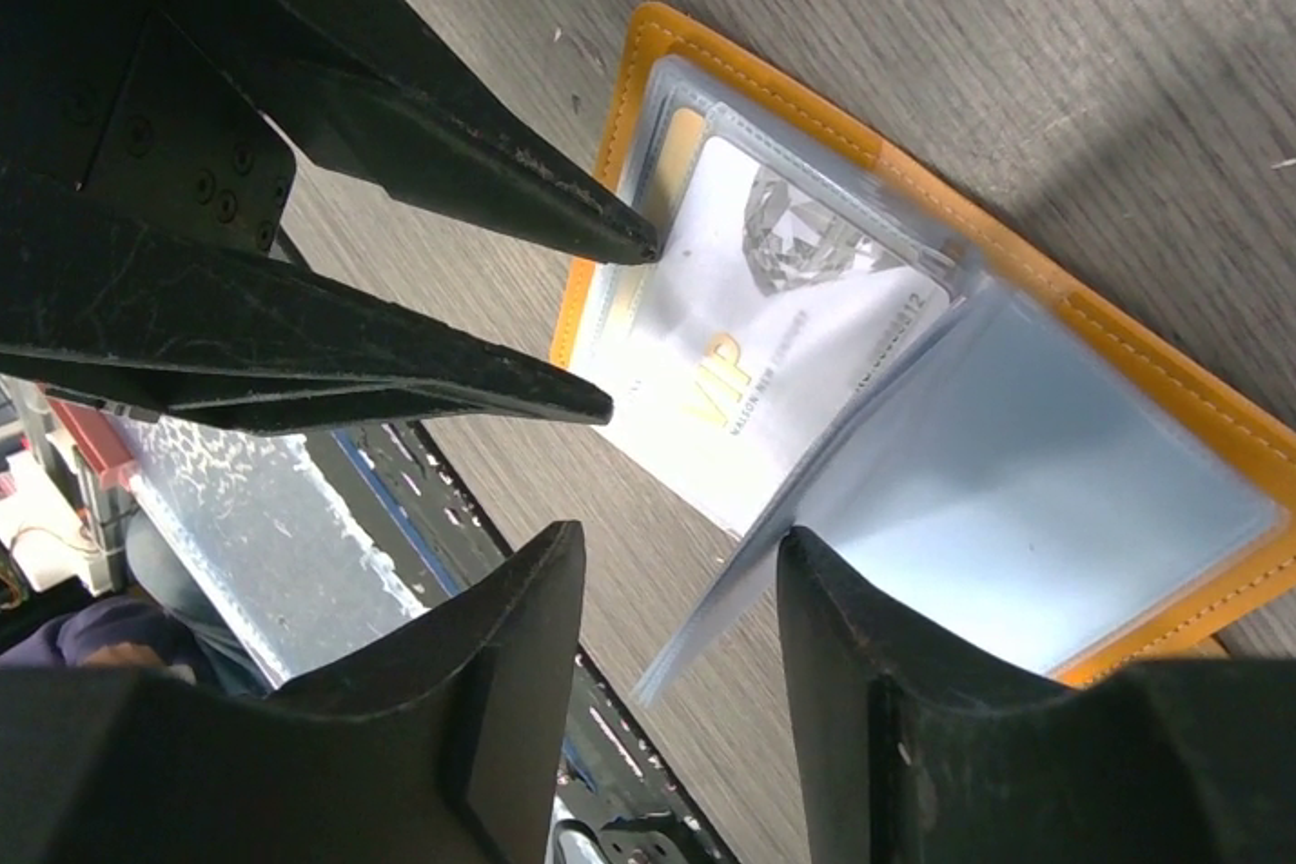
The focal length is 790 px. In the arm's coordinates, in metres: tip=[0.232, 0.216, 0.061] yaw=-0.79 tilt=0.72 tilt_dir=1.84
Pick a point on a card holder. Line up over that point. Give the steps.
Card holder: pixel (1242, 509)
Spot straight below the gripper: (783, 452)
Offset right in the image ≈ 0.084 m
Offset up in the image ≈ 0.019 m, after correcting for the viewing angle (in raw pixels, the point is below the landing spot)
Image right, in the arm's axes = (cos(yaw), sin(yaw)) = (cos(-0.79), sin(-0.79)) = (0.704, -0.710)
Image up, in the arm's axes = (-sin(yaw), cos(yaw)) = (0.710, 0.704)
Move = offset right × image right + offset up × image up = 0.084 × (0.704, -0.710) + 0.019 × (0.710, 0.704) = (0.073, -0.046) m
New position = tip + move = (0.232, 0.216) + (0.073, -0.046) = (0.305, 0.170) m
Length of the move = √(0.073² + (-0.046)²) = 0.086 m
Already lined up (within 0.02 m)? 0.086 ≥ 0.02, so no
